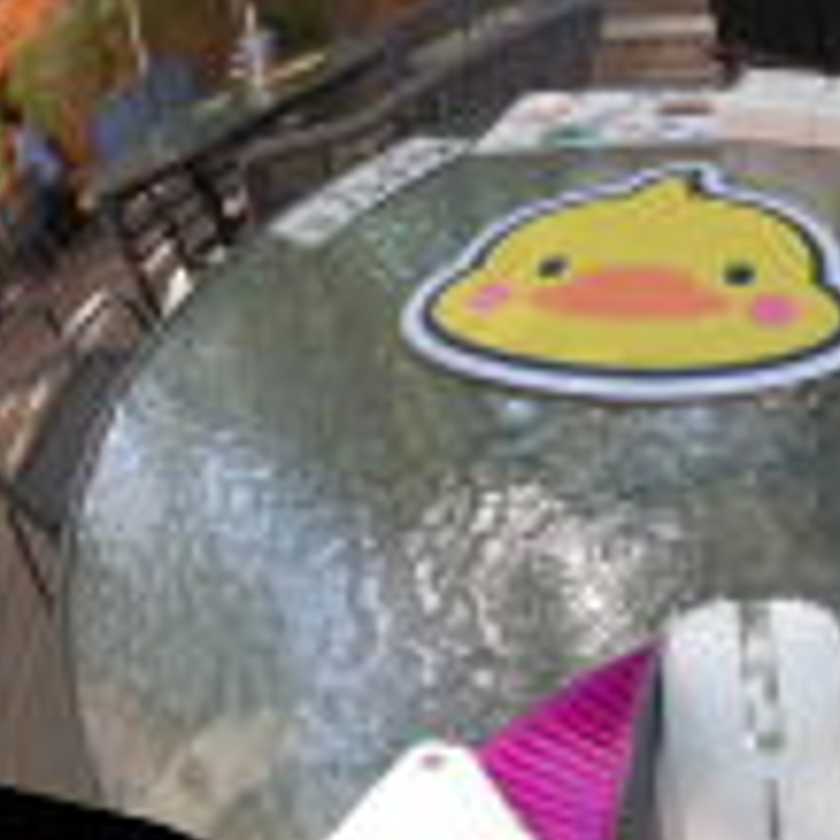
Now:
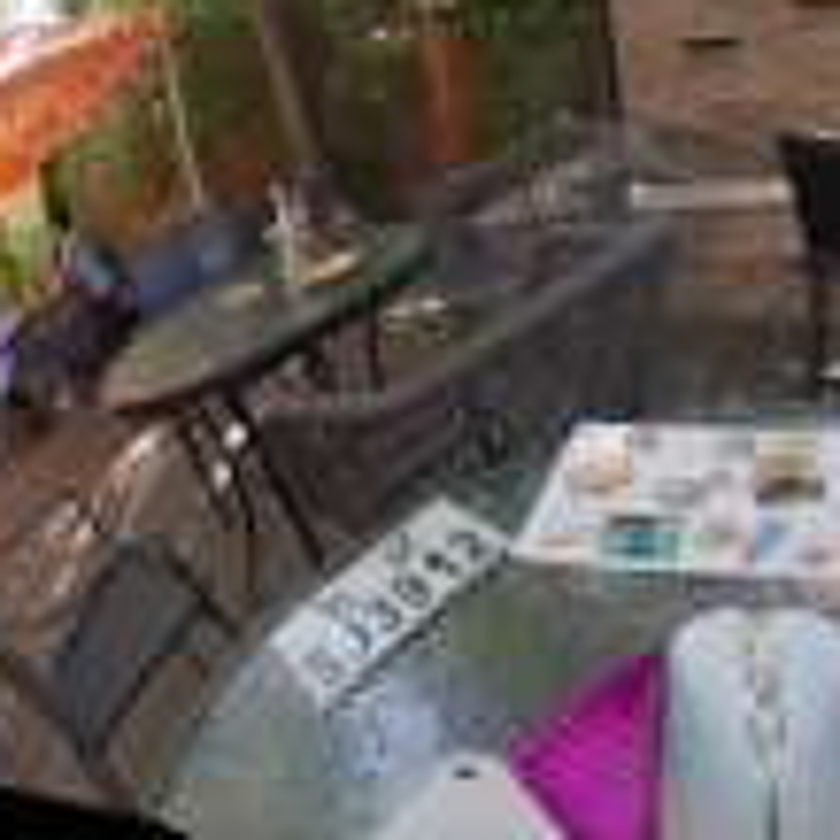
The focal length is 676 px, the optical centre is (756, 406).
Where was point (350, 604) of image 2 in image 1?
[338, 198]
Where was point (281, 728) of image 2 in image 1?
[272, 269]
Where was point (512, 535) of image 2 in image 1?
[470, 148]
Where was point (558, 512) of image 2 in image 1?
[506, 134]
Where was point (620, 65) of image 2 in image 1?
out of view
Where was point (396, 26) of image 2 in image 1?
out of view
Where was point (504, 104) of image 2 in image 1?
out of view
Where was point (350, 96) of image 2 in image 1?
out of view
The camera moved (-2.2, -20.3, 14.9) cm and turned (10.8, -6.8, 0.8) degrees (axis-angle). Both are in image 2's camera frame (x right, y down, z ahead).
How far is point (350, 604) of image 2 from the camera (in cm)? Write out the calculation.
Match in image 1: (338, 198)
Lens distortion: too large to triangulate
Depth by eye ~ 36.7 cm
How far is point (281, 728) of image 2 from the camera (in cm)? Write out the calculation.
Match in image 1: (272, 269)
Lens distortion: too large to triangulate
Depth by eye ~ 28.1 cm
